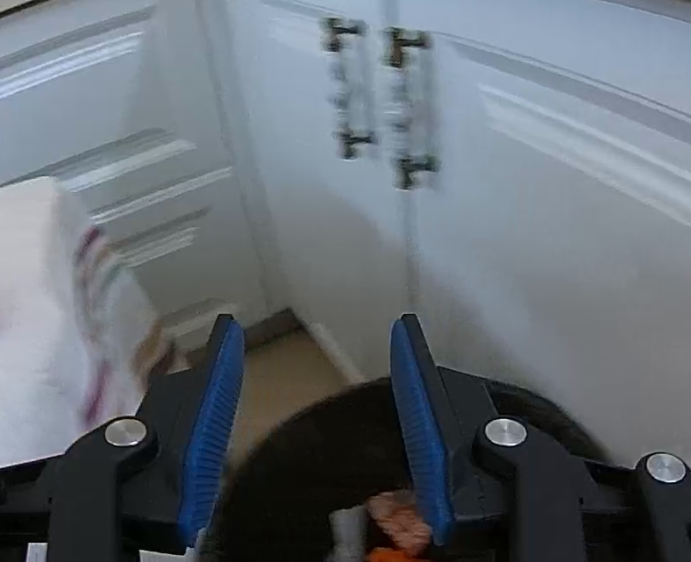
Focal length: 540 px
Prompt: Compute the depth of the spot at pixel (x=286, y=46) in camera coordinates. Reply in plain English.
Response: That's 0.527 m.

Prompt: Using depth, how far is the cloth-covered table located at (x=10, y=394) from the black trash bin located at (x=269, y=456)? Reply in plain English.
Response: The distance is about 0.215 m.

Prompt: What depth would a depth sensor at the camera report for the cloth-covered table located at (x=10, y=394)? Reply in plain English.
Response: Approximately 0.206 m.

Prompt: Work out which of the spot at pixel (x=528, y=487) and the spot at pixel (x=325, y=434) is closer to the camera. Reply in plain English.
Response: The nearer one is the spot at pixel (x=528, y=487).

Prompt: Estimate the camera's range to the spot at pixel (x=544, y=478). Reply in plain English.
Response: I'd estimate 0.071 m.

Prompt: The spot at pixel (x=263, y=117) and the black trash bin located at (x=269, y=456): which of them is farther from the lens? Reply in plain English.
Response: The spot at pixel (x=263, y=117), it's more distant.

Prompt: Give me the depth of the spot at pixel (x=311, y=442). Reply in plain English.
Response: 0.404 m.

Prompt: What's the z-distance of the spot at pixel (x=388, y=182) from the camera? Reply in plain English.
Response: 0.460 m, roughly.

